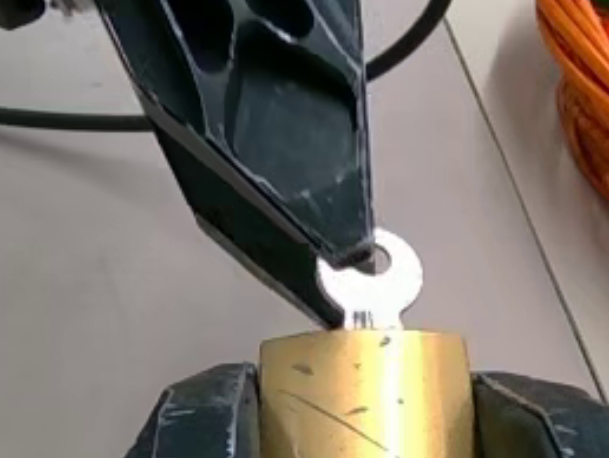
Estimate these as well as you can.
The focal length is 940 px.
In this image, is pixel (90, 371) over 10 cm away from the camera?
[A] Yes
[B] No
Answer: [A] Yes
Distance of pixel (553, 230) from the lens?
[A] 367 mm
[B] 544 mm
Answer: [A] 367 mm
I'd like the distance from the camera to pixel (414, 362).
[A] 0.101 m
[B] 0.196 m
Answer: [A] 0.101 m
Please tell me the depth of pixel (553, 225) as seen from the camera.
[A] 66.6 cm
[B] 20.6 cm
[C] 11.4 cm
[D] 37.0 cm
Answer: [D] 37.0 cm
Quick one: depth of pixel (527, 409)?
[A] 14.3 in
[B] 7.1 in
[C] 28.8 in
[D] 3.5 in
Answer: [D] 3.5 in
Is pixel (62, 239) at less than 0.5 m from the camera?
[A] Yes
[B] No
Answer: [A] Yes
